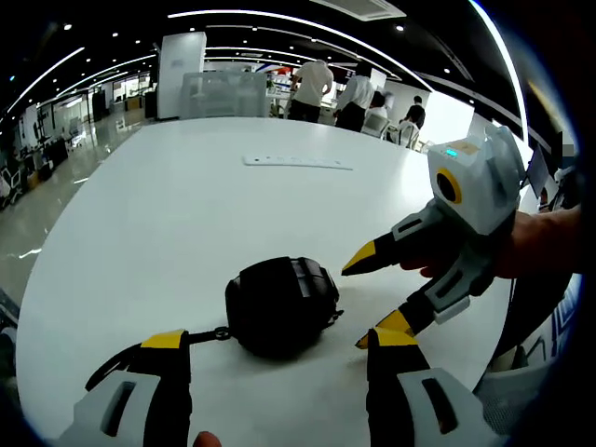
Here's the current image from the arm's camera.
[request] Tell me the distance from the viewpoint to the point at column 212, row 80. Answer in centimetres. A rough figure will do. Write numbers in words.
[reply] Seventy-five centimetres.
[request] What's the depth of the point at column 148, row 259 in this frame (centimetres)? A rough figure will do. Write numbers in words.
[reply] Twenty centimetres.
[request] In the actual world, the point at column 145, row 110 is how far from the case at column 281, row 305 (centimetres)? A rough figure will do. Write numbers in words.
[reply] Six hundred forty centimetres.
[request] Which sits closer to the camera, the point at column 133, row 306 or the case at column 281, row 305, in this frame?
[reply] The case at column 281, row 305.
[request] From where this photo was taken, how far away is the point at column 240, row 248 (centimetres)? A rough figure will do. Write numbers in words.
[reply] Twenty-four centimetres.
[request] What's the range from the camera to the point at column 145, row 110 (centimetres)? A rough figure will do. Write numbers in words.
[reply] Three hundred sixty-five centimetres.
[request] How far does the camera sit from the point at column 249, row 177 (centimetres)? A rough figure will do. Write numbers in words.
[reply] Thirty-eight centimetres.
